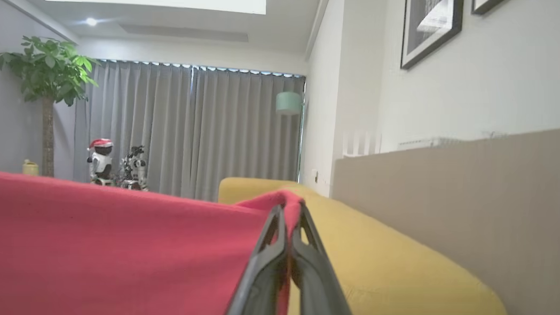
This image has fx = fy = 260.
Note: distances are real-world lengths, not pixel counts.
For the log: distance between the spot at 189,6 and the spot at 246,30?
Answer:
~68 centimeters
What's the straight distance from the spot at 46,71 over to the spot at 420,234?
Answer:
~348 centimeters
Let me check the distance from the spot at 362,0 to the spot at 257,66.
Answer:
~208 centimeters
What distance is the spot at 420,234 from the camera at?
Answer:
~66 centimeters
Compute the depth of the spot at 189,6 in camera coordinates.
Answer:
~282 centimeters
Which is farther away in this picture, the spot at 362,0 or the spot at 246,30?
Answer:
The spot at 246,30
